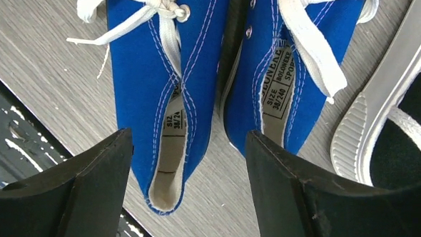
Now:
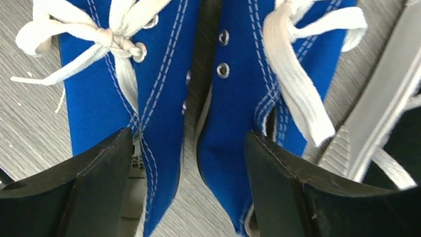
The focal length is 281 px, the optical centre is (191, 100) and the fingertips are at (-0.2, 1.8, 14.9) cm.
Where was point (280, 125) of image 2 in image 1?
[299, 81]
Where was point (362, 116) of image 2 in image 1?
[379, 82]
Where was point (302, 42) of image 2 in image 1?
[320, 7]
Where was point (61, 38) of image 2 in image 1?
[111, 3]
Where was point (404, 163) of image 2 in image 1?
[418, 117]
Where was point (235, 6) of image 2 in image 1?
out of view
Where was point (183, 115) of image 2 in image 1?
[217, 73]
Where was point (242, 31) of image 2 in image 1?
out of view
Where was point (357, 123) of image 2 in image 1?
[374, 89]
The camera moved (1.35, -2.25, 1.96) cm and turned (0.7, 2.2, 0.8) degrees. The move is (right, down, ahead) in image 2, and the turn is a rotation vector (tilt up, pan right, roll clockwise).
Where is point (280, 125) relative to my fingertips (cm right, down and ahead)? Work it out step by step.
Same point in image 1: (299, 81)
Lens distortion: small
Corrected for the turn = (299, 81) rotated by (-0.7, -2.2, -0.8) degrees = (286, 83)
Parallax in y = 83 − 125 = -42 px
Pixels from centre = 83 − 100 = -17 px
Depth = (focal length × move down − pixels from centre × move ahead) / parallax = (281 × (-2.25) − (-17) × 1.96) / (-42) = (-632.25 − (-33.32)) / (-42) = -598.93 / (-42) = 14.3 cm
Right of the camera = (x − centre x) × depth / focal length = (280 − 191) × 14.3 / 281 = 4.5 cm
Down from the camera = (y − centre y) × depth / focal length = (125 − 100) × 14.3 / 281 = 1.3 cm
From the fingertips = (right, down, depth) − fingertips = (4.5, 1.3, 14.3) − (-0.2, 1.8, 14.9) = (4.7, -0.5, -0.6) cm
Would the fingertips close on that exact spot? maybe
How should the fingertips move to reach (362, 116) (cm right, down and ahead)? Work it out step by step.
Same point in image 1: (379, 82)
Lens distortion: small
Corrected for the turn = (379, 82) rotated by (-0.7, -2.2, -0.8) degrees = (363, 83)
Parallax in y = 83 − 116 = -33 px
Pixels from centre = 83 − 100 = -17 px
Depth = (focal length × move down − pixels from centre × move ahead) / parallax = (281 × (-2.25) − (-17) × 1.96) / (-33) = (-632.25 − (-33.32)) / (-33) = -598.93 / (-33) = 18.1 cm
Right of the camera = (x − centre x) × depth / focal length = (362 − 191) × 18.1 / 281 = 11.0 cm
Down from the camera = (y − centre y) × depth / focal length = (116 − 100) × 18.1 / 281 = 1.0 cm
From the fingertips = (right, down, depth) − fingertips = (11.0, 1.0, 18.1) − (-0.2, 1.8, 14.9) = (11.2, -0.8, 3.2) cm
Would the fingertips close on that exact spot? no
